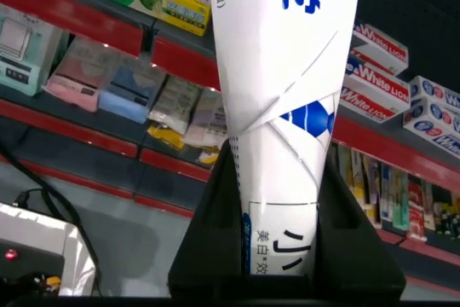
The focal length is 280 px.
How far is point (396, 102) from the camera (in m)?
0.38
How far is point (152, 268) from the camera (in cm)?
107.8
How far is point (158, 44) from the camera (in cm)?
33.7
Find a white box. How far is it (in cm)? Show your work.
Pixel: (373, 83)
Edge pixels: (369, 100), (384, 71)
Apparent size = √((384 - 369)² + (100 - 71)²) = 33 px
Actual size ≈ 4.4 cm
Depth = focal length · actual size / apparent size = 280 · 4.4 / 33 = 37.3 cm
